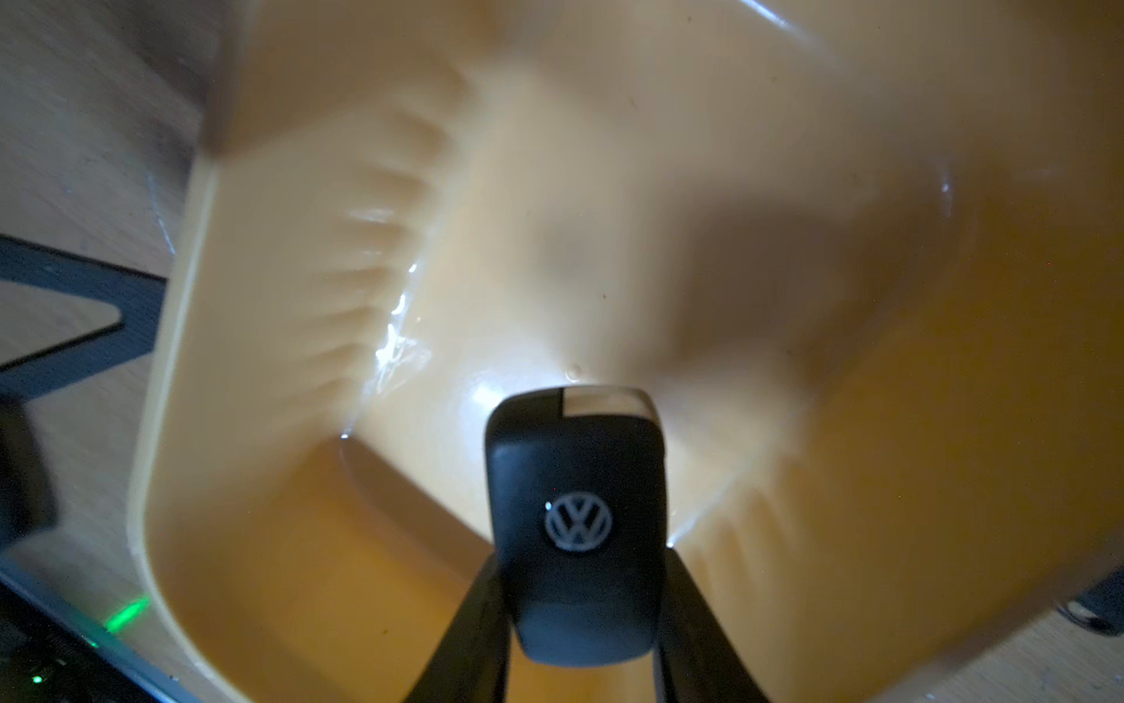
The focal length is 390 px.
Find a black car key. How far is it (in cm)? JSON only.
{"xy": [578, 536], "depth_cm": 7.0}
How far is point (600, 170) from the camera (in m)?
0.12
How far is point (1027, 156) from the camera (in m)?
0.10
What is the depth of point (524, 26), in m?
0.11
